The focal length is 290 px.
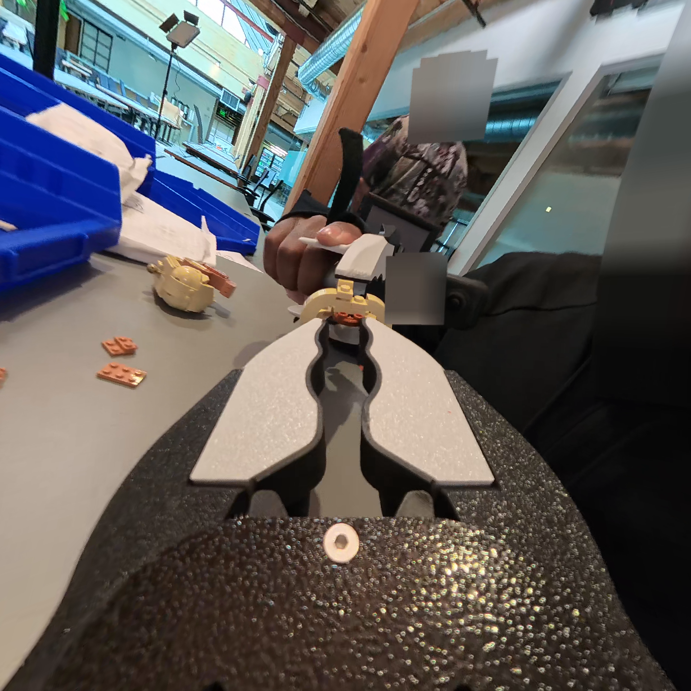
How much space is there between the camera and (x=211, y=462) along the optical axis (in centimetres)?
6.6

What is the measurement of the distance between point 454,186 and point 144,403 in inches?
44.22

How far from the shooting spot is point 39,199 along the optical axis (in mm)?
281

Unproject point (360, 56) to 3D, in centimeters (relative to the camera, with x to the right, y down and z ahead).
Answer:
(6.6, -130.9, 131.4)

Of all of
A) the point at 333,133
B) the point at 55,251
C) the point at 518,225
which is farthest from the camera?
the point at 518,225

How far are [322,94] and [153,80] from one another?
9.269ft

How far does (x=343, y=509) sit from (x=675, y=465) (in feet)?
0.767

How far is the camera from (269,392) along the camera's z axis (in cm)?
8.5

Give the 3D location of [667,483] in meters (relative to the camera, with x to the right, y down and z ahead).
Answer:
(0.225, 0.097, 0.203)

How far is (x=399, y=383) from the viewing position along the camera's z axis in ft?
0.290

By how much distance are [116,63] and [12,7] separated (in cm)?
112.9

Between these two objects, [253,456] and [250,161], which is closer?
[253,456]

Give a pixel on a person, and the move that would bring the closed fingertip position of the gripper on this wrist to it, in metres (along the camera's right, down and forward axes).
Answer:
[415, 175], offset (0.188, -0.445, 0.636)

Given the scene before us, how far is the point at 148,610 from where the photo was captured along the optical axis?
42 millimetres

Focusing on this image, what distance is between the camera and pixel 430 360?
0.099 m

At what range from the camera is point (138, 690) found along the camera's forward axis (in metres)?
0.036

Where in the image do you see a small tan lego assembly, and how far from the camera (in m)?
[344, 305], 0.144 m

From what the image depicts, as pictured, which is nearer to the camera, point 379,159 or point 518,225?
point 379,159

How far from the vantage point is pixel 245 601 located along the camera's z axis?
1.68 inches

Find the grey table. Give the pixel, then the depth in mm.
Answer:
[75,430], 162 mm

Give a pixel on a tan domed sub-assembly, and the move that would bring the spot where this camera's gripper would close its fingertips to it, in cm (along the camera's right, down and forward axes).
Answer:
[183,286], offset (-16.3, -4.9, 15.0)
